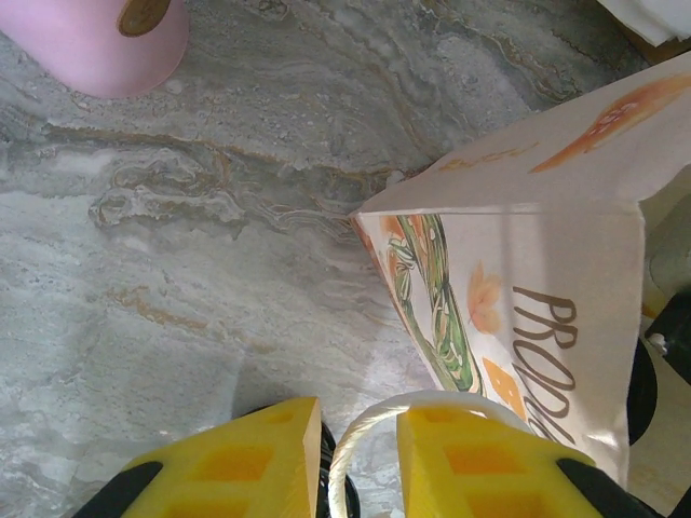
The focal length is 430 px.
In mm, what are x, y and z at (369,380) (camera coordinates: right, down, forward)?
(15, 98, 344)

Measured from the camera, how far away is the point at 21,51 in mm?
279

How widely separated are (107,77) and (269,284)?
17.1 cm

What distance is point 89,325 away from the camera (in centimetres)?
29.5

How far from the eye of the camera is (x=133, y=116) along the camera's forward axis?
296 mm

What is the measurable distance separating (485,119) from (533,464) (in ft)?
1.122

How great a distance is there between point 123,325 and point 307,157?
181 mm

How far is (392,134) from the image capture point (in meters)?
0.339

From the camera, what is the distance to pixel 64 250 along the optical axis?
0.950 ft

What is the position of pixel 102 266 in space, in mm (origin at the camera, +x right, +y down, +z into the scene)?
(-175, 4, 295)

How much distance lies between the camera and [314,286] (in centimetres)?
33.0

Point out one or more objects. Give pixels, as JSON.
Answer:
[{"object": "white rope handle", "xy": [355, 433]}]

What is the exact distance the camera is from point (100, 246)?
295mm

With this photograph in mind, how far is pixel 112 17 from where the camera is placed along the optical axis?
0.205 m

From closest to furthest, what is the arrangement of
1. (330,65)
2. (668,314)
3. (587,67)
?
(668,314) → (330,65) → (587,67)

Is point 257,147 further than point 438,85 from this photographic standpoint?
No

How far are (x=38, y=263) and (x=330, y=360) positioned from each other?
218 mm

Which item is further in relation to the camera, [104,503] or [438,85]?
[438,85]
